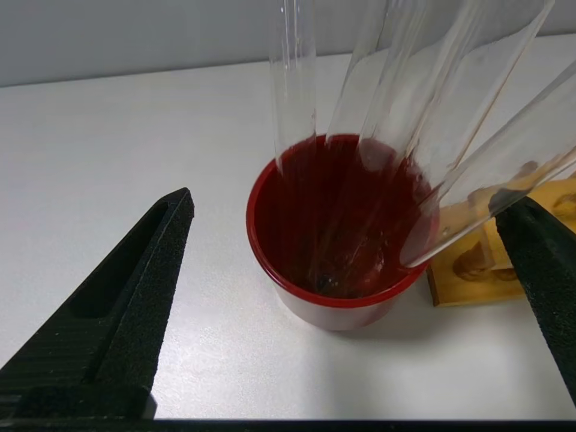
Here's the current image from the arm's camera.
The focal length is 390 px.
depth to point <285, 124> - 29 centimetres
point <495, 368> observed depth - 21 centimetres
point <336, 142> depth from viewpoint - 19 centimetres
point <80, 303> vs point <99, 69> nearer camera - Point <80, 303>
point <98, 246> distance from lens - 27 centimetres
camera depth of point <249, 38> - 31 centimetres
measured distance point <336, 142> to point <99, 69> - 25 centimetres
